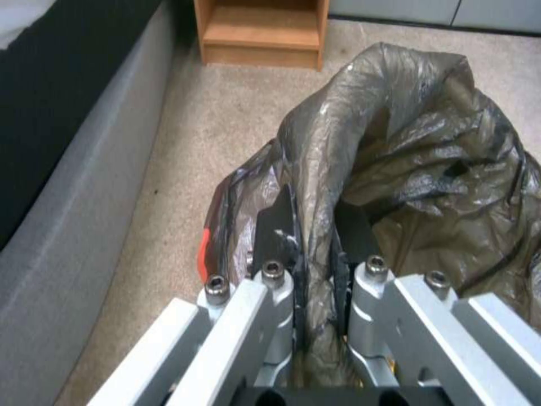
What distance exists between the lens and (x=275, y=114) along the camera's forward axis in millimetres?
794

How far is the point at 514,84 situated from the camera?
0.913 meters

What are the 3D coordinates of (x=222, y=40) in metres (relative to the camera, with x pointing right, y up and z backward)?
(-0.150, 0.391, -0.872)

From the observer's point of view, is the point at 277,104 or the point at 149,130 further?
the point at 277,104

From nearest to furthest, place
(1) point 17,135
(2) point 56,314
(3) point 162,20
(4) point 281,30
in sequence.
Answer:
(1) point 17,135 → (2) point 56,314 → (3) point 162,20 → (4) point 281,30

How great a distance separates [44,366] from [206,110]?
1.886 ft

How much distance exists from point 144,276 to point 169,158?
0.818ft

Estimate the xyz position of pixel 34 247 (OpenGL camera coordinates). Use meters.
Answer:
(-0.306, -0.041, -0.354)

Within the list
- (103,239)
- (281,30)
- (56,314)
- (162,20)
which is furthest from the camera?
(281,30)

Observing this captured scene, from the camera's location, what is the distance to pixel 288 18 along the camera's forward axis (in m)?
0.946

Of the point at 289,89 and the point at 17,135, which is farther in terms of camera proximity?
the point at 289,89

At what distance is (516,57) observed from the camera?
100.5 cm

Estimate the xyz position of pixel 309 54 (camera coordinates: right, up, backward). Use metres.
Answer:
(0.128, 0.368, -0.895)

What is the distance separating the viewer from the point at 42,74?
35.3 cm

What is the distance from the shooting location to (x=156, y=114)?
0.723 metres

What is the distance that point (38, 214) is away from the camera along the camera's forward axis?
14.46 inches

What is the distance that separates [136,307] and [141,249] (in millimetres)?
97

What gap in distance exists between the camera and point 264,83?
870 millimetres

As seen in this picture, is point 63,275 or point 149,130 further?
point 149,130

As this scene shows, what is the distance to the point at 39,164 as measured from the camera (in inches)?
14.30

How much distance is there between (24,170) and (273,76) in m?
0.695

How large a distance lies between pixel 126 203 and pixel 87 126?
145mm

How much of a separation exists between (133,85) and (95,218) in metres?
0.235
